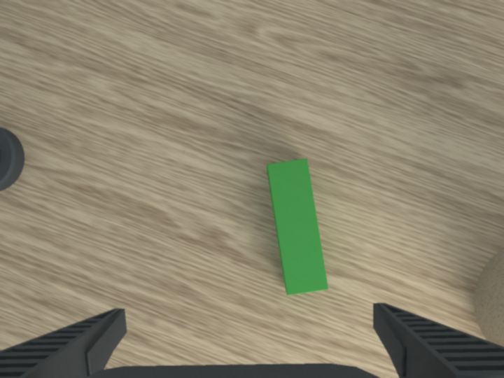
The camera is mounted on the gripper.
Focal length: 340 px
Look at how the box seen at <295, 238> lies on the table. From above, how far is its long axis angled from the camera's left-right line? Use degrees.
81 degrees
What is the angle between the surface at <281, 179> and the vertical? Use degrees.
90 degrees
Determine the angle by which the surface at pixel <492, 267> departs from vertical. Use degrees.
6 degrees
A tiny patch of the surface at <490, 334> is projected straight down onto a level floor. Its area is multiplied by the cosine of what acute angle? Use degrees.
84 degrees
